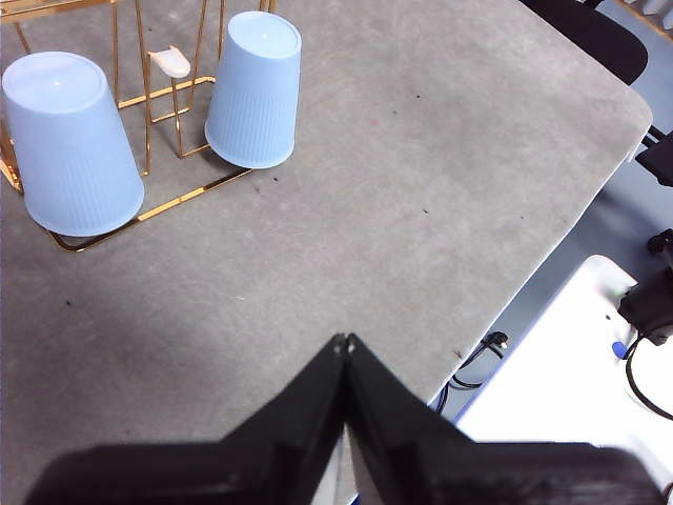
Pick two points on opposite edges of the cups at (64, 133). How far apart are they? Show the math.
Actual size ≈ 12.8 cm
Edge pixels: (37, 52), (98, 235)
Size in pixels = √((98 - 37)² + (235 - 52)²) = 193 px
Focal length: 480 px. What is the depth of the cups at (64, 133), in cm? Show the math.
Depth = focal length · actual size / size in pixels = 480 · 12.8 / 193 = 31.8 cm
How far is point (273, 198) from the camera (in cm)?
47.6
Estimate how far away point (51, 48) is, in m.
0.49
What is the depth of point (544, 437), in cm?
42.4
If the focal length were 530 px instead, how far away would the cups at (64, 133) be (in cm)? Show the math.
Depth = focal length · actual size / size in pixels = 530 · 12.8 / 193 = 35.2 cm
